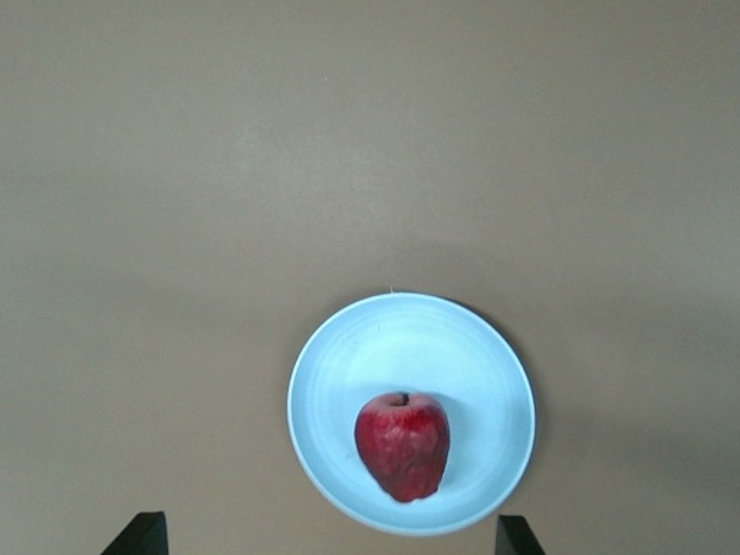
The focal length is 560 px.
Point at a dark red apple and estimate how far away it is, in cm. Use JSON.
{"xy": [401, 427], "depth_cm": 41.0}
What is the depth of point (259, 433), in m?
0.504
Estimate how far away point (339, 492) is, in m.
0.475
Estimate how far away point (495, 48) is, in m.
0.404
